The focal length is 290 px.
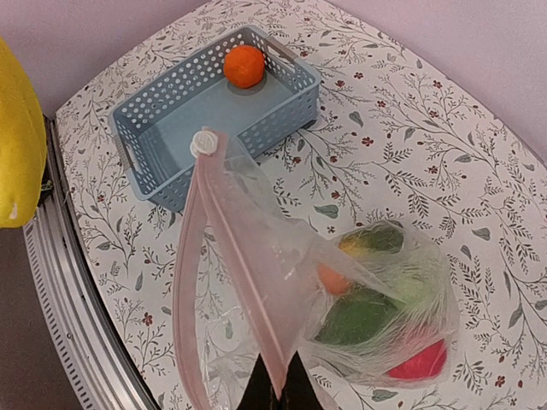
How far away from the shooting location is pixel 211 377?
0.318 m

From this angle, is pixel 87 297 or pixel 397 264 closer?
pixel 397 264

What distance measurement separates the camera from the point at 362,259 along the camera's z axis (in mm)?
322

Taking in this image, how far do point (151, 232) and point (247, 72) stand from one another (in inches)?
11.67

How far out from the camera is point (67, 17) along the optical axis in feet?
1.597

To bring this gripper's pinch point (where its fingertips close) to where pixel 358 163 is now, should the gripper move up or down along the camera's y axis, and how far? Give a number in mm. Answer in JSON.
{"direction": "up", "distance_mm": 109}

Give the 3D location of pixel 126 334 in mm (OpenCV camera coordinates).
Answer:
(-218, 194, 362)

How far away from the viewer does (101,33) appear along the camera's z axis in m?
0.586

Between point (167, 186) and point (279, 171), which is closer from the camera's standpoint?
point (167, 186)

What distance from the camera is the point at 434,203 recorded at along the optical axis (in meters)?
0.362

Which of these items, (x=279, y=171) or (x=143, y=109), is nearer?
(x=279, y=171)

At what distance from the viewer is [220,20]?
0.604 meters

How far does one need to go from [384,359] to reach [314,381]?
0.089 m

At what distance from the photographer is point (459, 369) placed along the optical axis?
0.903ft

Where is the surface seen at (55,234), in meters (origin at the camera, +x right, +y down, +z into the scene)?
(-0.423, 0.061, 0.452)

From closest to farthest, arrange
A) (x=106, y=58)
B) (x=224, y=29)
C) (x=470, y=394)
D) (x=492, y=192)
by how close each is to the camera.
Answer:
(x=470, y=394), (x=492, y=192), (x=224, y=29), (x=106, y=58)

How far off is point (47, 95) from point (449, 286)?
0.982 metres

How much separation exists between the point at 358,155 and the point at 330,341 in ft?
0.846

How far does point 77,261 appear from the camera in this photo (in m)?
0.422

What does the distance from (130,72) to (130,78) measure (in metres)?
0.025

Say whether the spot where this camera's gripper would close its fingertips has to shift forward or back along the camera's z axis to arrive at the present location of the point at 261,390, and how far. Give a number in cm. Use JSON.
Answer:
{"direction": "back", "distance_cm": 3.0}

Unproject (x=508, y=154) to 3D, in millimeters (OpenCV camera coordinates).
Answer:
(384, -80, 365)

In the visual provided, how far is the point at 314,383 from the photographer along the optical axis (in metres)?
0.304

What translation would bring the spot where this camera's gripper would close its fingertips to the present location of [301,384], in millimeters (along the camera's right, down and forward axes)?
(6, -5, -28)

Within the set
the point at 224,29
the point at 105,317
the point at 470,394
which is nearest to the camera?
the point at 470,394

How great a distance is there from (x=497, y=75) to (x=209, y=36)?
0.593 metres

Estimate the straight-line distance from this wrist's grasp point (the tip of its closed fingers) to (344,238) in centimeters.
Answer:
27.5
